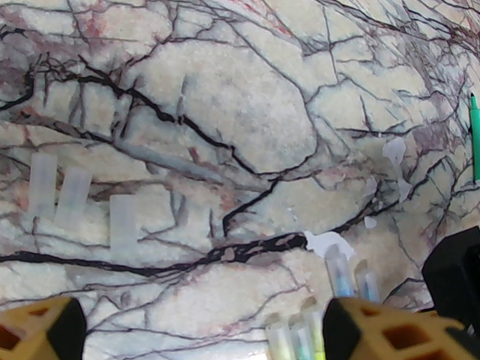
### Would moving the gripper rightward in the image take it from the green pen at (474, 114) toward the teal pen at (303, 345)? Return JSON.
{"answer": "no"}

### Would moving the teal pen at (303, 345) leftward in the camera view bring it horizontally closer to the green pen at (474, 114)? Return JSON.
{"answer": "no"}

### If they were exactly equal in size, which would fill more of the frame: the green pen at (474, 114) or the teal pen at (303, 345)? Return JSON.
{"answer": "the teal pen"}

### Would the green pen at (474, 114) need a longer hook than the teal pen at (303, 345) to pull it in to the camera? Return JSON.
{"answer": "yes"}

